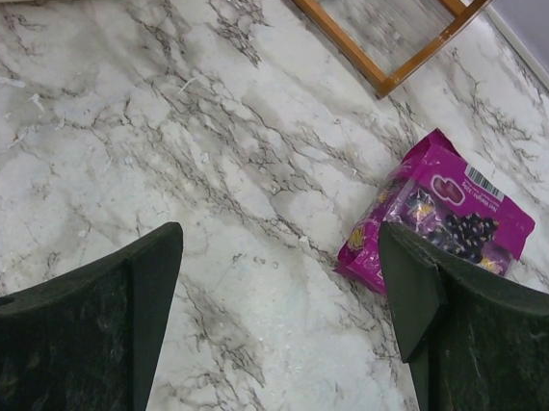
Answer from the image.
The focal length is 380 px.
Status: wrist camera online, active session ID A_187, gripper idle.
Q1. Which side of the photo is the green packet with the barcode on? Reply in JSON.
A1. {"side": "right", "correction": "the packet with the barcode is magenta, not green"}

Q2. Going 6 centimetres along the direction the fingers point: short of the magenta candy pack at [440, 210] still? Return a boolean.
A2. true

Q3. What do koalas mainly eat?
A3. Koalas mainly eat eucalyptus leaves.

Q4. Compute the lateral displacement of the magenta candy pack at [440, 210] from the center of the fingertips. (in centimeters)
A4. right by 13.6 centimetres

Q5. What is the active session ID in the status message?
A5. The active session ID is A_187.

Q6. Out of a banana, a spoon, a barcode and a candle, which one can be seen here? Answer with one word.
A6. Barcode

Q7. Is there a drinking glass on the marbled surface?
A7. No, there isn't.

